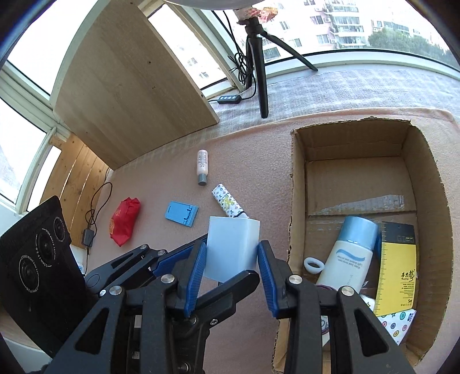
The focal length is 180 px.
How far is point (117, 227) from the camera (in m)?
0.360
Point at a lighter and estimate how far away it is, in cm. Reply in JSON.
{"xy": [226, 202], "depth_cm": 26.3}
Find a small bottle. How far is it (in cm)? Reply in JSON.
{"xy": [201, 167], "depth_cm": 31.4}
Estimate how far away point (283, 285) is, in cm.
7.4
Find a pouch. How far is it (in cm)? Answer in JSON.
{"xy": [124, 221], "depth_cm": 36.0}
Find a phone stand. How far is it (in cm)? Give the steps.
Pixel: (180, 214)
Edges: (177, 223), (184, 203)
Apparent size = sqrt((184 - 177)^2 + (223 - 203)^2) = 21 px
Real size: about 3.8 cm
Distance = focal length * real size / apparent size = 180 * 3.8 / 21 = 32.6 cm
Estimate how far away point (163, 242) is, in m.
0.316
